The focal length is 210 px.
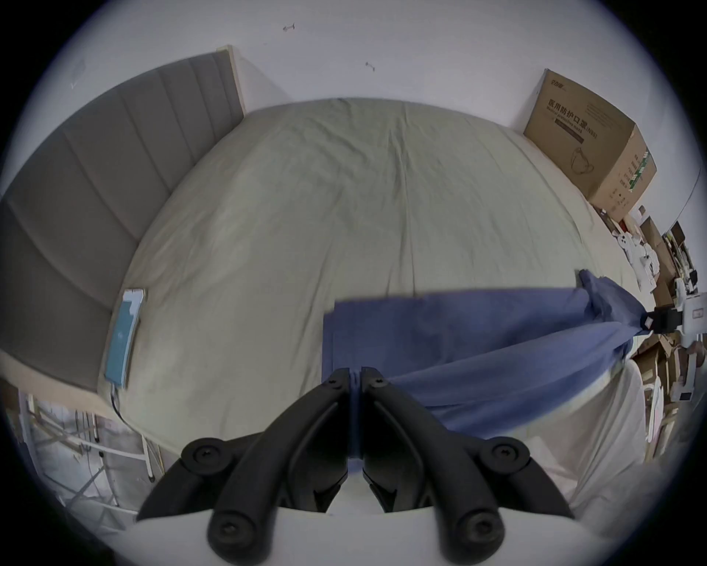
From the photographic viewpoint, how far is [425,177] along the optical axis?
0.355 meters

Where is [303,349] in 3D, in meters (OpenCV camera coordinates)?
(-0.050, 0.066, 0.202)

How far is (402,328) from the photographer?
0.692 feet

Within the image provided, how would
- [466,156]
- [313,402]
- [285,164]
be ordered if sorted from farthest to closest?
[466,156] > [285,164] > [313,402]

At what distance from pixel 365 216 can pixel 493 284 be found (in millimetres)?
206

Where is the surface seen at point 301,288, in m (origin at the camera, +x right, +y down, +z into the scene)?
(-0.060, 0.005, 0.237)

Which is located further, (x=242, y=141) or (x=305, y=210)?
(x=242, y=141)

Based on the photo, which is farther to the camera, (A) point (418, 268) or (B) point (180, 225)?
(B) point (180, 225)

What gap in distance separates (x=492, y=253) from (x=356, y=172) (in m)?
0.272

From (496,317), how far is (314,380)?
21.5 centimetres

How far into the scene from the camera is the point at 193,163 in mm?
423

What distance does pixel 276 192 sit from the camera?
32.5 cm

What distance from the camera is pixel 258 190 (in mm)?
331

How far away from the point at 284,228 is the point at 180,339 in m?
0.208

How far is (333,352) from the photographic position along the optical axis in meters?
0.198

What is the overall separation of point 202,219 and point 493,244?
0.493m

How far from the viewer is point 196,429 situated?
0.478ft

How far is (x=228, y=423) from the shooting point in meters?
0.156

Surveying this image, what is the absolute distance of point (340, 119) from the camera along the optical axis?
1.686 ft

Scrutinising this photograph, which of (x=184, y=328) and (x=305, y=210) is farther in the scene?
(x=305, y=210)

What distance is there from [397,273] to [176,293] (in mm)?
306

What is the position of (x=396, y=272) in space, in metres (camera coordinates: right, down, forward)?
(0.052, -0.013, 0.250)

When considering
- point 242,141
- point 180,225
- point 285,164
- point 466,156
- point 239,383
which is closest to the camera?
point 239,383
